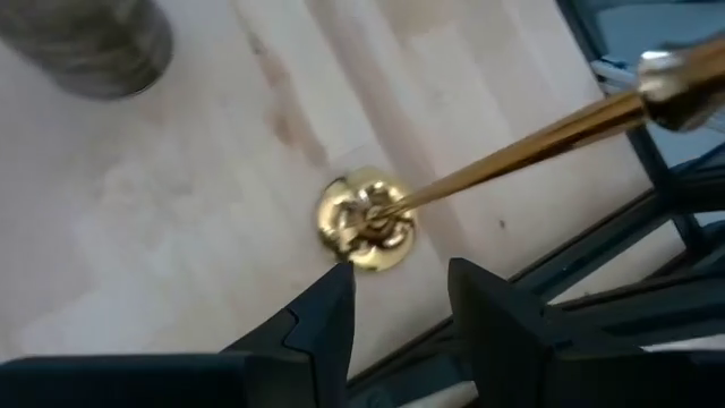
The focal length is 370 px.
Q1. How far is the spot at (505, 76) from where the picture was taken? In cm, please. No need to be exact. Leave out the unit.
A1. 27

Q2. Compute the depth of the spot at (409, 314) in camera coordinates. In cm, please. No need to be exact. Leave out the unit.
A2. 24

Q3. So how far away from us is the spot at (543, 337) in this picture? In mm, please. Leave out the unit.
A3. 61

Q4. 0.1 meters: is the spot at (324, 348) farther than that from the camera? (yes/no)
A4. No.

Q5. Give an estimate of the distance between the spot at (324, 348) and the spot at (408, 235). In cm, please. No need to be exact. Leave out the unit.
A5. 18

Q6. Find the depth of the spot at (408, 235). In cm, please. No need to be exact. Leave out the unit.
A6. 24

